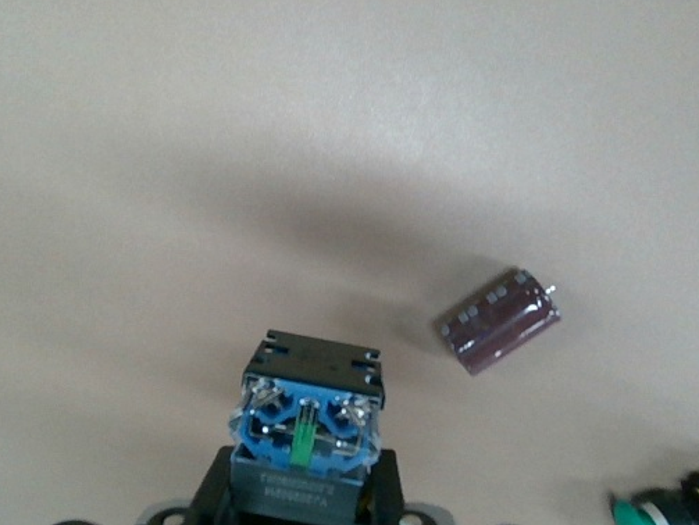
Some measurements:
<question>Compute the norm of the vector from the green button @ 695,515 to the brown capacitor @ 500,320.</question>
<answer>14.9 cm</answer>
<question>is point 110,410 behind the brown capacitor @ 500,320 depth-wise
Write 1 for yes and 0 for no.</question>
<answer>1</answer>
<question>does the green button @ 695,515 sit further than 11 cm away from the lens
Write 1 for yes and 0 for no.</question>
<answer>1</answer>
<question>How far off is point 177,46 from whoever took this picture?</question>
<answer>25.8 cm</answer>
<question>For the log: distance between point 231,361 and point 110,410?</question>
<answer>7.7 cm</answer>
